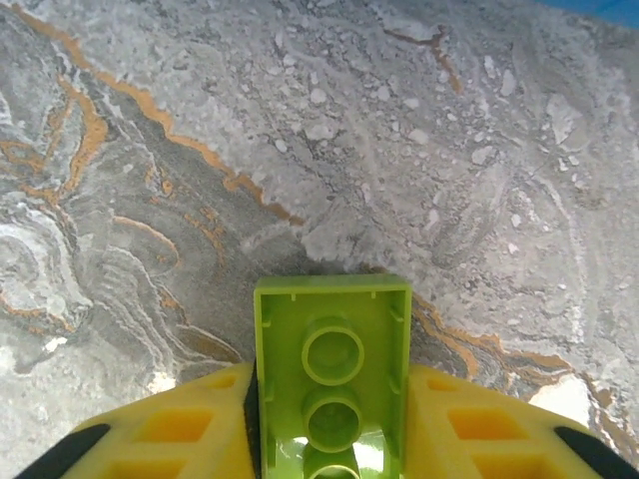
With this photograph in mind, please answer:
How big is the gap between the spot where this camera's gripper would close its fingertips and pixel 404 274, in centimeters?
3.2

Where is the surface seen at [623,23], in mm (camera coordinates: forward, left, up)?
(90, -69, 50)

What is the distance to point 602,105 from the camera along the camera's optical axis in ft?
0.30

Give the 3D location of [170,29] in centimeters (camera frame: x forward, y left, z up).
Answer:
(8.1, 3.2, 4.4)

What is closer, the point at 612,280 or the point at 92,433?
the point at 92,433

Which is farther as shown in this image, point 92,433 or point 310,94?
point 310,94

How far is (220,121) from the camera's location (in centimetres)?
8.5

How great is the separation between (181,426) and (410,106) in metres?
0.08

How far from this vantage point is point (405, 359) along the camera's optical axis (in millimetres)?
82

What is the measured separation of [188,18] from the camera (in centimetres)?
8.1

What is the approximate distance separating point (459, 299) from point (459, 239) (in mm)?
15

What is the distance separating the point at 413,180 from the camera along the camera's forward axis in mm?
91

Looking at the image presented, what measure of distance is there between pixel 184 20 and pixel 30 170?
0.04m

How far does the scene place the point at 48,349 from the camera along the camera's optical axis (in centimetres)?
8.9

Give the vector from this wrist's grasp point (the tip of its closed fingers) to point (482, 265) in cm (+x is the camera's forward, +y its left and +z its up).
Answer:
(0.3, -3.7, 2.9)

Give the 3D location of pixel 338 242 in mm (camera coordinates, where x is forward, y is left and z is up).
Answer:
(91, -3, -1)

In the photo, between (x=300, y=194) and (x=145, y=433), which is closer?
(x=145, y=433)

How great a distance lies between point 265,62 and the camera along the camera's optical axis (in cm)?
8.4

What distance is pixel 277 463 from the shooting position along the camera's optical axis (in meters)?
0.09

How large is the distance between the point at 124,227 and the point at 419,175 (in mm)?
67

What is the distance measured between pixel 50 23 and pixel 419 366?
105mm

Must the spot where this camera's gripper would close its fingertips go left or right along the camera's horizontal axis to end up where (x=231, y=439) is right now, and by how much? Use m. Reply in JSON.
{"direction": "left", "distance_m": 0.017}

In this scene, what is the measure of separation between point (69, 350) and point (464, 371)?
95 millimetres

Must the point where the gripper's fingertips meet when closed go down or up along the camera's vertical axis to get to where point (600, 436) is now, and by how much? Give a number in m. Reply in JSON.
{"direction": "down", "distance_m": 0.019}

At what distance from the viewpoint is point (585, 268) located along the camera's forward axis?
9.8 centimetres
